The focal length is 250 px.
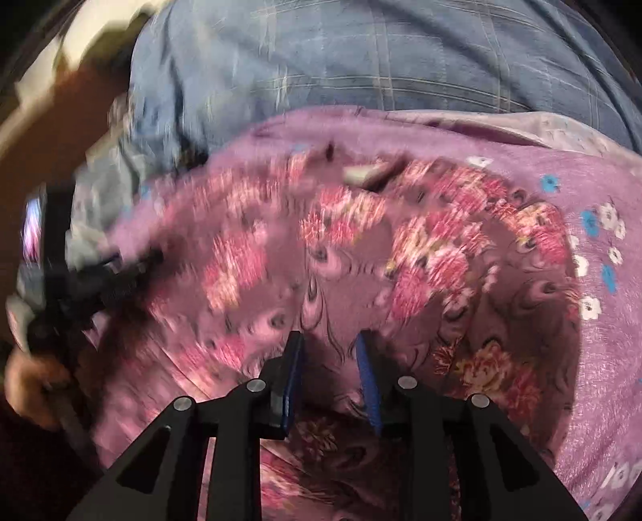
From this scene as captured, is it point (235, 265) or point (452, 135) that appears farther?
point (452, 135)

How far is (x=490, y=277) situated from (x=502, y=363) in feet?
0.154

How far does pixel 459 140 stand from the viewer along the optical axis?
198 millimetres

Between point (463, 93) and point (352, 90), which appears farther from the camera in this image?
point (352, 90)

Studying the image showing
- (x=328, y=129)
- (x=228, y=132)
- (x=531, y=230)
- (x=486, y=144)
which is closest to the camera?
(x=531, y=230)

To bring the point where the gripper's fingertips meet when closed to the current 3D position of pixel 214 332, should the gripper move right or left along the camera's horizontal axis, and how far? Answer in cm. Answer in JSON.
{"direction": "left", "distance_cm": 6.8}

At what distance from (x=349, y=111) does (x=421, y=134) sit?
0.107m

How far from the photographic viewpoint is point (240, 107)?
12.88 inches

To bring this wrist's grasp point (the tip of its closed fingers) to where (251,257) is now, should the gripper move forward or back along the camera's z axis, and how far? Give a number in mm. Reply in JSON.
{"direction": "forward", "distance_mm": 33}

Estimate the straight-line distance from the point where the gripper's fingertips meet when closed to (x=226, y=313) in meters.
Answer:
0.065

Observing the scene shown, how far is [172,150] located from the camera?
1.311 feet

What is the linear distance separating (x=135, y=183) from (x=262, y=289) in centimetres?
43.0

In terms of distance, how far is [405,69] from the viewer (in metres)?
0.223

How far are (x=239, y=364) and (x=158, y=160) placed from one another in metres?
0.484

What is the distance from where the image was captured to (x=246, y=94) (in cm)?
31.0

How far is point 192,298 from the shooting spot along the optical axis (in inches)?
6.17

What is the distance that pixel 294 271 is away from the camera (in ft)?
0.485

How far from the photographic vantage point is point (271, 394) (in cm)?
7.3

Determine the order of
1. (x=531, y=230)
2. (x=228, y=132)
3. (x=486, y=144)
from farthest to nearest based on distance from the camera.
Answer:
(x=228, y=132)
(x=486, y=144)
(x=531, y=230)

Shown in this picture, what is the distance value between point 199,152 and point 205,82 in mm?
144

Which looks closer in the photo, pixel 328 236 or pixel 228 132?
pixel 328 236

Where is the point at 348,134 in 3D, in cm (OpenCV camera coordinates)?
(2.6, -15.6, 24.3)

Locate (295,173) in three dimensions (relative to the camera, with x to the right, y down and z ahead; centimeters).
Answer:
(-2.6, -9.1, 20.8)

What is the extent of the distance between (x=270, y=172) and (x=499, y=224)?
0.202 m

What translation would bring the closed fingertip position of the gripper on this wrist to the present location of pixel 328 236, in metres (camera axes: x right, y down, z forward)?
(0.002, -0.060, 0.026)

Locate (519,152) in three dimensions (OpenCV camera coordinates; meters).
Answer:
(0.198, -0.124, 0.168)

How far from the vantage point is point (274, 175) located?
0.216 metres
